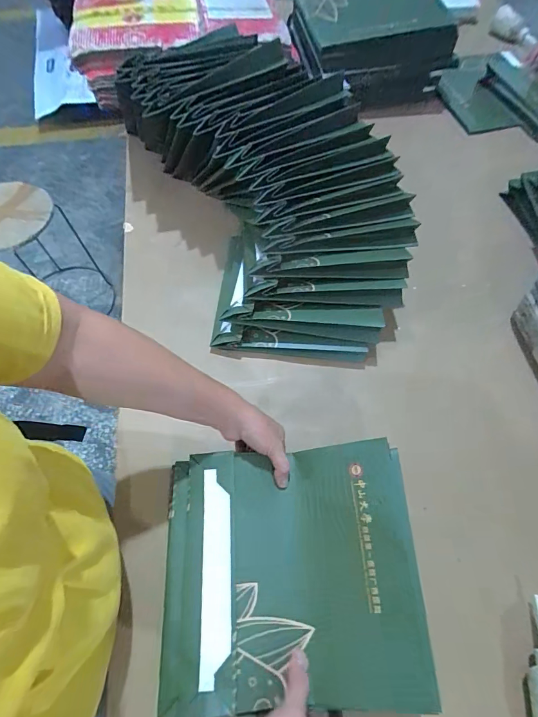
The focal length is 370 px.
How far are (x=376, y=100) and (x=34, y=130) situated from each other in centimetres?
158.6

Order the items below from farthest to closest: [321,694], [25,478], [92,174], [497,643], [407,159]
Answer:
1. [92,174]
2. [407,159]
3. [497,643]
4. [321,694]
5. [25,478]

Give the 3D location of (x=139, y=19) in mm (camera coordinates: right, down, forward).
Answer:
(-288, -755, 879)

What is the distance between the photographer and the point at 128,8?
0.881 metres

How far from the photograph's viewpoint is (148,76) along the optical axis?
0.658 meters

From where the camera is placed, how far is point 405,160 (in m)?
1.020

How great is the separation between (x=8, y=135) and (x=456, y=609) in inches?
95.33

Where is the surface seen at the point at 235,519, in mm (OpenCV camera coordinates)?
(-43, 209, 475)

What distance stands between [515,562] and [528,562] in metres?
0.016

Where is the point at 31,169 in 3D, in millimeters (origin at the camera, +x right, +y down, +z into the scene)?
(-1031, -819, 1697)

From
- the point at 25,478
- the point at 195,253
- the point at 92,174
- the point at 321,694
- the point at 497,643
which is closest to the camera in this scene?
the point at 25,478

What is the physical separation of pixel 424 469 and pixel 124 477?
1.491 ft

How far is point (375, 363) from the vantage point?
628mm

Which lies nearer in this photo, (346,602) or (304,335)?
(346,602)

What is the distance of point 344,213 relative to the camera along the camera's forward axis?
0.612 m

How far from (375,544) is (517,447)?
29.5cm

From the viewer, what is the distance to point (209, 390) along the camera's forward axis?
1.384 feet

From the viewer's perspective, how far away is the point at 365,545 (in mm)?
417

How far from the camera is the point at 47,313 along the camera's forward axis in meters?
0.305

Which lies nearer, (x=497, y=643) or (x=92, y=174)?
(x=497, y=643)

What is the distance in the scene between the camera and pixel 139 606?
0.465m

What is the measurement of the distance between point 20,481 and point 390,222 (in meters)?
0.597

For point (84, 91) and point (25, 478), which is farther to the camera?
point (84, 91)
